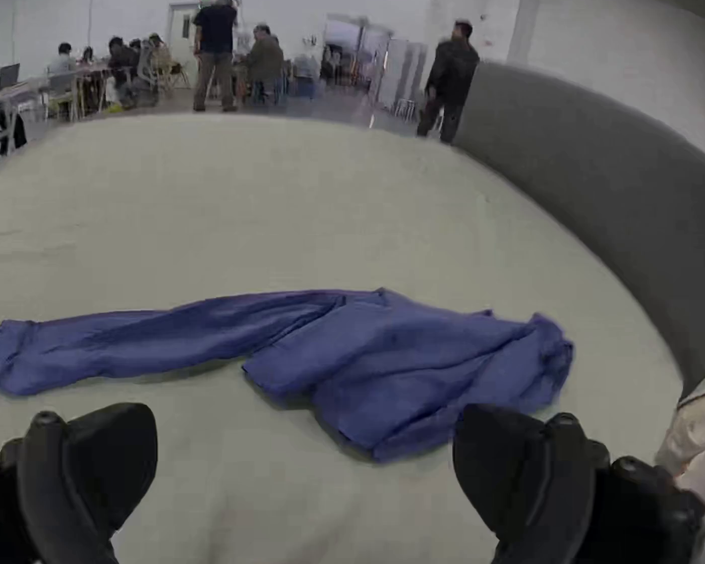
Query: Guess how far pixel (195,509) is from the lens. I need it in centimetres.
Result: 14
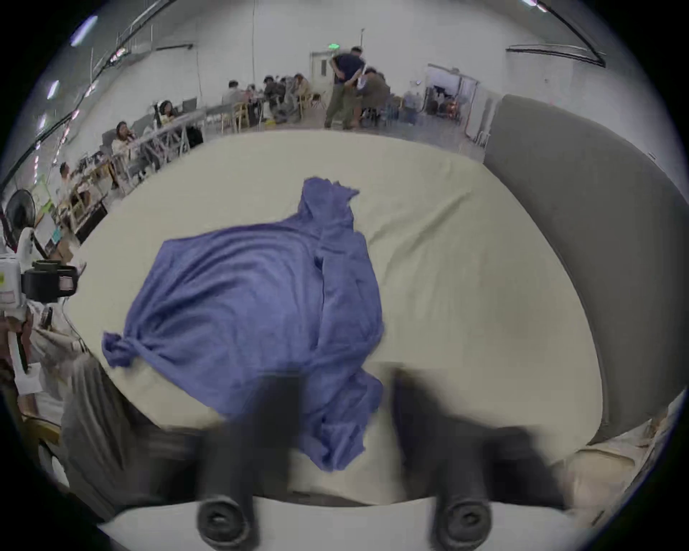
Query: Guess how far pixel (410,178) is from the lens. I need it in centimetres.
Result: 63
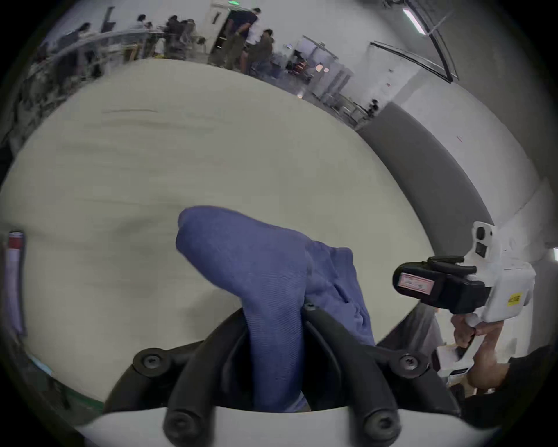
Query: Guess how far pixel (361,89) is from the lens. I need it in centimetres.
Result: 538
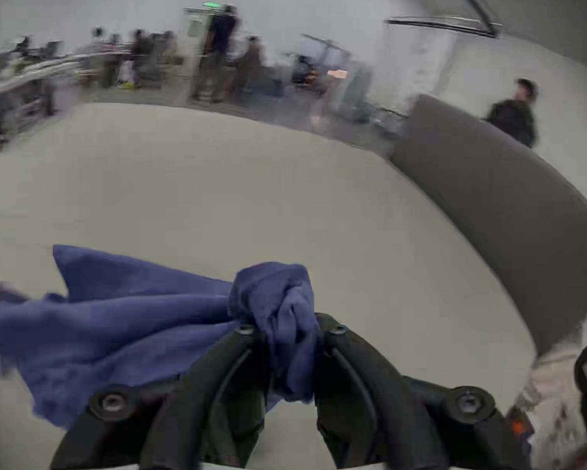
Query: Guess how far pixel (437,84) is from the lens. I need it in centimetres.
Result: 513
